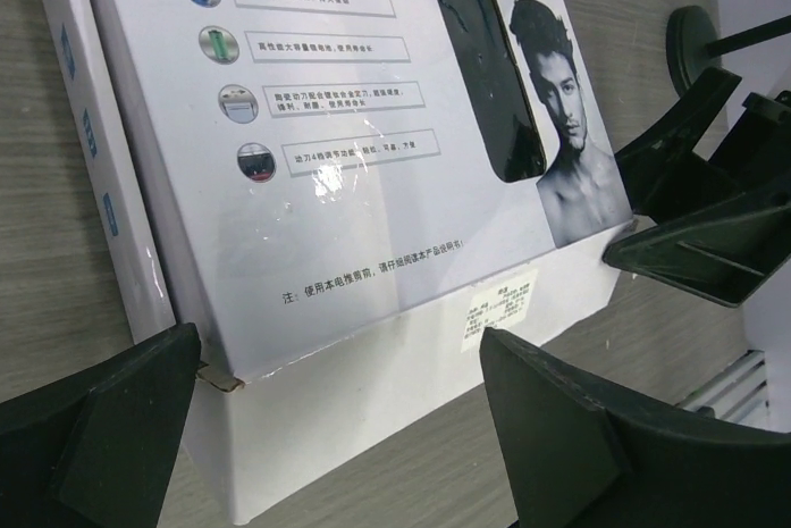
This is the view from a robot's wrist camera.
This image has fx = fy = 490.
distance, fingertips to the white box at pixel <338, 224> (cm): 4.1
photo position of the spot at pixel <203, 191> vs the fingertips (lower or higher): higher
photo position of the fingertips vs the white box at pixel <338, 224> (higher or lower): lower
